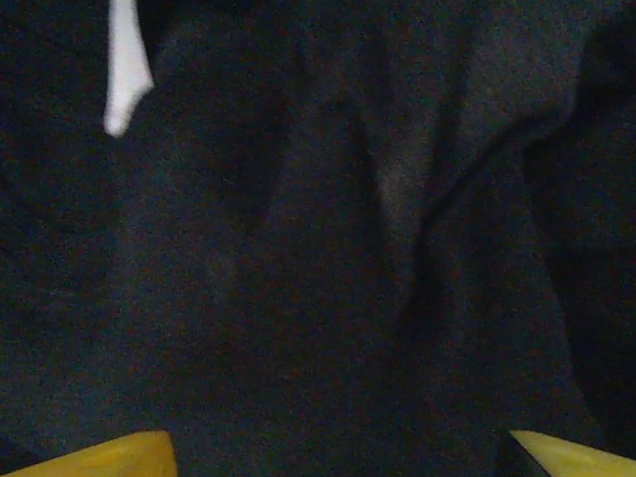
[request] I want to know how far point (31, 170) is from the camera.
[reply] 0.186m.
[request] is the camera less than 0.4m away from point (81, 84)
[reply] Yep.
